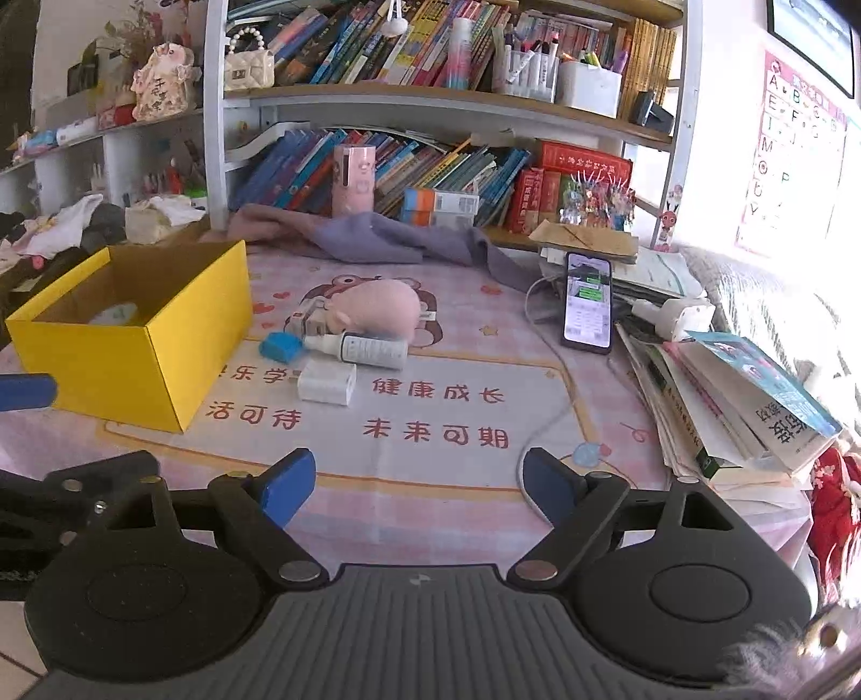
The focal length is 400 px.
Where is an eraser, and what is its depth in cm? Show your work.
Location: (279, 346)
Opposite edges: (263, 340), (300, 353)
Apparent span = √((300 − 263)² + (353 − 340)²) = 39 px
Physical span ≈ 4.5 cm
Depth = focal length × physical span ÷ apparent span = 400 × 4.5 ÷ 39 = 46.2 cm
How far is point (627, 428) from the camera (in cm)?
38.3
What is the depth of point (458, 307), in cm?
58.1
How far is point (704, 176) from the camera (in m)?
0.827
